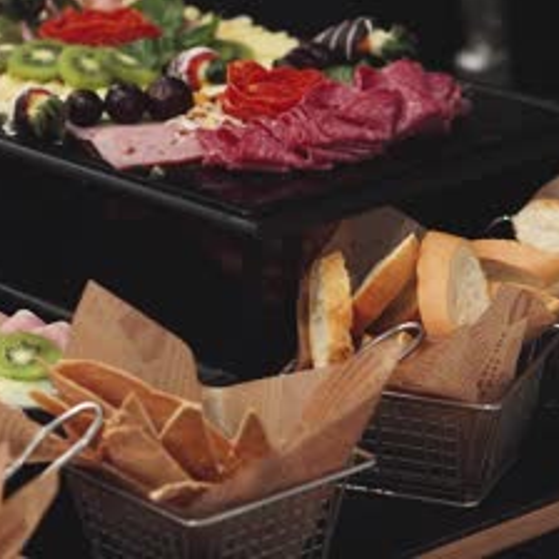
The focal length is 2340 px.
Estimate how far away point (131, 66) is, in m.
3.717
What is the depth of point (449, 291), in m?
2.883
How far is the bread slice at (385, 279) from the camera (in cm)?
289.1
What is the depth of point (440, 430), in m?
2.781
